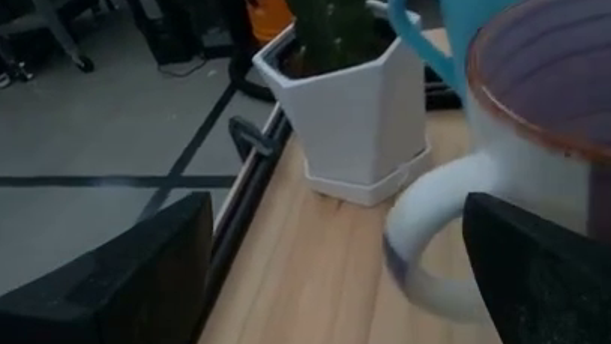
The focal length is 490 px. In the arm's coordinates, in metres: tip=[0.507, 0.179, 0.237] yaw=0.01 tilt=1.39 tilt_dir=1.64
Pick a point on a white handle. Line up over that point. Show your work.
White handle: at (428, 206)
Where the gripper would land: below the picture
Error right in the picture ≈ 0.018 m
Error up in the picture ≈ 0.009 m
Picture right, in the arm's axes = (cos(yaw), sin(yaw)) = (cos(0.01), sin(0.01)) = (1.000, 0.010)
Picture up, in the arm's axes = (-sin(yaw), cos(yaw)) = (-0.010, 1.000)
Move = error right × picture right + error up × picture up = 0.018 × (1.000, 0.010) + 0.009 × (-0.010, 1.000) = (0.018, 0.009) m
Target = tip + move = (0.507, 0.179) + (0.018, 0.009) = (0.525, 0.188) m
Length of the move = √(0.018² + 0.009²) = 0.02012 m
Lined up before the move (within 0.02 m)? 0.02012 ≥ 0.02, so no
